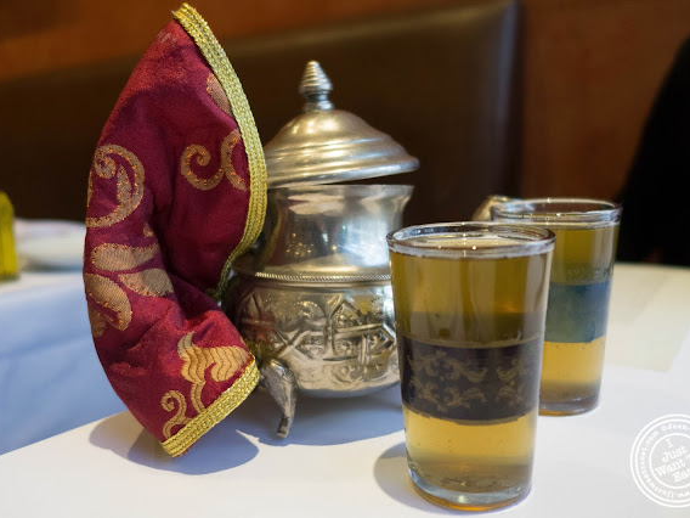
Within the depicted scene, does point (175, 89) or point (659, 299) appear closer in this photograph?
point (175, 89)

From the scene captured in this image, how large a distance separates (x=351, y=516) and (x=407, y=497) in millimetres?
32

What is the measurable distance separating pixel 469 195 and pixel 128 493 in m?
0.89

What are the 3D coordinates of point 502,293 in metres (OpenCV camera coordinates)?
(0.07, 0.02, 0.29)

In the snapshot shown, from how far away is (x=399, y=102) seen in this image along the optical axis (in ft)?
3.84

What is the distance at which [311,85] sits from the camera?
1.44 ft

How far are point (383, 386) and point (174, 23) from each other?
0.88 feet

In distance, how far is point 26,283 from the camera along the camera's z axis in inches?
30.5

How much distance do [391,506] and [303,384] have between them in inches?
4.2

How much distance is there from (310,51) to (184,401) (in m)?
1.03

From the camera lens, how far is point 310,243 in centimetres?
42

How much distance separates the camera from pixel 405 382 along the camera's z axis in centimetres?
33

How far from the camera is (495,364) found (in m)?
0.30

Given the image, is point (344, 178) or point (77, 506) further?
point (344, 178)

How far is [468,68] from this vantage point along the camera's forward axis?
1.10 m

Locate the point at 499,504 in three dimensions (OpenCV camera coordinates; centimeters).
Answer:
(8, 12, 31)

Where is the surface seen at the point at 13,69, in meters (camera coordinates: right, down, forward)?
(-1.09, -0.62, 2.08)

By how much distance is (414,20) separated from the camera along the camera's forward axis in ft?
3.77

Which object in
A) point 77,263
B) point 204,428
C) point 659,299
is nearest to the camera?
point 204,428

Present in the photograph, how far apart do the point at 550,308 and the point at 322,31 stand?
3.29 feet

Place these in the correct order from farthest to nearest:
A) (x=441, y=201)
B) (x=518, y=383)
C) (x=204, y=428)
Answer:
(x=441, y=201) > (x=204, y=428) > (x=518, y=383)

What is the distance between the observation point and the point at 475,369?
0.30 m

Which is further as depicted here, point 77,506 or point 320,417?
point 320,417
